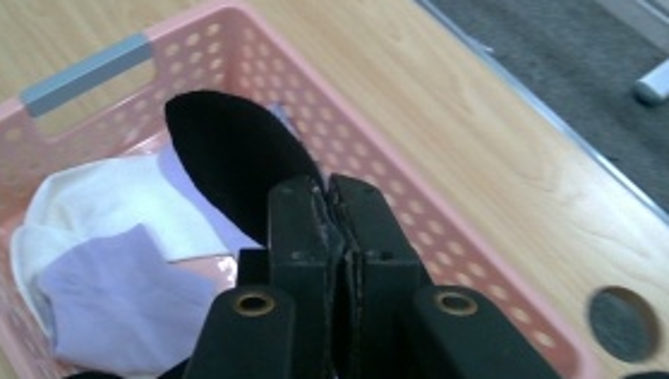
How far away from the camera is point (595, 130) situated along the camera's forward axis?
1229 millimetres

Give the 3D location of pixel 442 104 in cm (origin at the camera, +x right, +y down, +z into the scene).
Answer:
(8.2, -6.6, 41.6)

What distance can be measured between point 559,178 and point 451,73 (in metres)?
0.115

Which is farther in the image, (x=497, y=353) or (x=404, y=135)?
(x=404, y=135)

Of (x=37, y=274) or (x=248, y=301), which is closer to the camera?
(x=248, y=301)

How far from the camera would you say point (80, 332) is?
0.265m

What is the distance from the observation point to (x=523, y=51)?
1.302 meters

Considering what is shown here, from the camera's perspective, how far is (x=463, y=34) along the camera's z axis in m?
1.298

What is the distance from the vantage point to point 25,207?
1.033 ft

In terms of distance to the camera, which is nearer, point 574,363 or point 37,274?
point 574,363

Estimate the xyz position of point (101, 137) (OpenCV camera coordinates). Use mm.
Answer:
(-151, -34, 324)

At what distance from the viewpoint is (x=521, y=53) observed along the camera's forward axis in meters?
1.298

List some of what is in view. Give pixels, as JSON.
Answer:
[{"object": "black sock", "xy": [231, 159]}]

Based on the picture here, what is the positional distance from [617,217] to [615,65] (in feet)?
3.559

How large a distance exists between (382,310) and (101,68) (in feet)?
0.873

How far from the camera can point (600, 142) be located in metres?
1.215

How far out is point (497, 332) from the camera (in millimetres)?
68

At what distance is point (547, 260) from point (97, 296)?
29.2 cm
